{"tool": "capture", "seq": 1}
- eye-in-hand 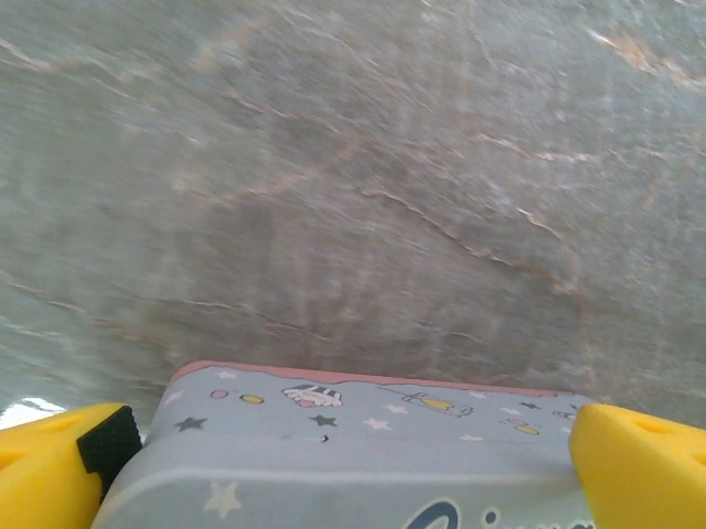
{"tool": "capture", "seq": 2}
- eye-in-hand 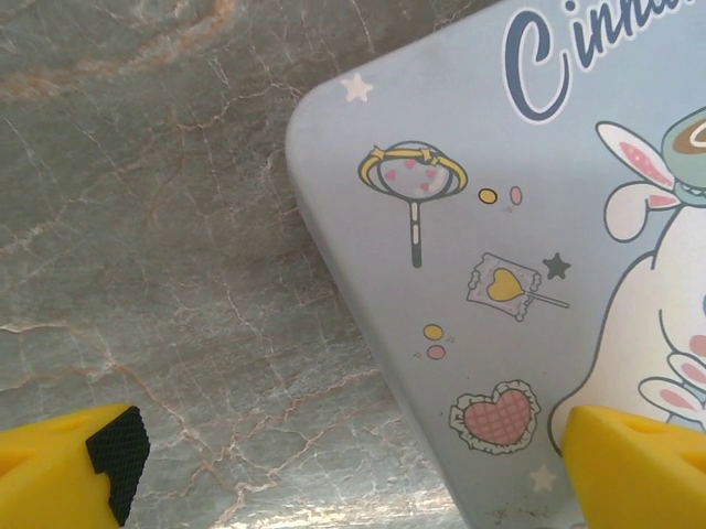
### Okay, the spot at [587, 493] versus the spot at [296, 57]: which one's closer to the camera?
The spot at [587, 493]

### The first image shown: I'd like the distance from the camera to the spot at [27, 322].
12.6 centimeters

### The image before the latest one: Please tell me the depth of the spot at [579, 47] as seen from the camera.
17.2 centimeters

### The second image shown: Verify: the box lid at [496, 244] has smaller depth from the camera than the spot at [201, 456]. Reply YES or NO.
YES

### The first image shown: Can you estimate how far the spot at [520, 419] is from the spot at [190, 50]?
15.1 centimeters

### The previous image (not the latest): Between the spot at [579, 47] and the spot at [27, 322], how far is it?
21.9 centimeters

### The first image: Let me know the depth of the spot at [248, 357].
14.4 centimeters

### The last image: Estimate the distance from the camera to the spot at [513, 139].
9.2 centimeters

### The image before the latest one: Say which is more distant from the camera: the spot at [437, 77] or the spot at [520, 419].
The spot at [437, 77]

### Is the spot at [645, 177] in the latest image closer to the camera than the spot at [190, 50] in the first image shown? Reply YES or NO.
YES

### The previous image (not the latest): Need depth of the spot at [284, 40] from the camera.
14.2 centimeters

